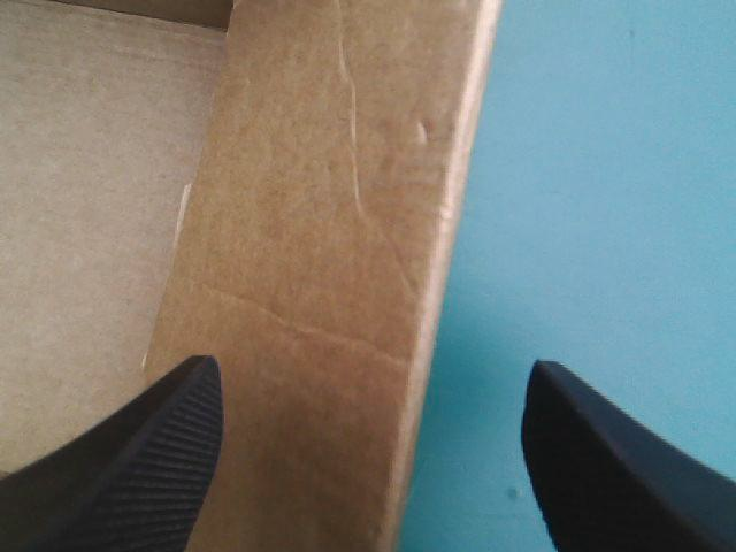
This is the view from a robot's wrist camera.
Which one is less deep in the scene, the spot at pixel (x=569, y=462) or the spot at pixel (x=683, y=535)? spot at pixel (x=683, y=535)
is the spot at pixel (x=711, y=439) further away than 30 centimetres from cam Nope.
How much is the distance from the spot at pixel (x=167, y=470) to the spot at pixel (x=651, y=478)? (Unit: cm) 7.3
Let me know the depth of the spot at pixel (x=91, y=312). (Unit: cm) 20.8
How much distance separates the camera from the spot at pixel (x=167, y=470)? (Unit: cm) 9.4
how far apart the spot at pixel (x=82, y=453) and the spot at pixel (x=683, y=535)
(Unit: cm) 7.8
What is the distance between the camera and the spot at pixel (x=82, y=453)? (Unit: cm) 8.0
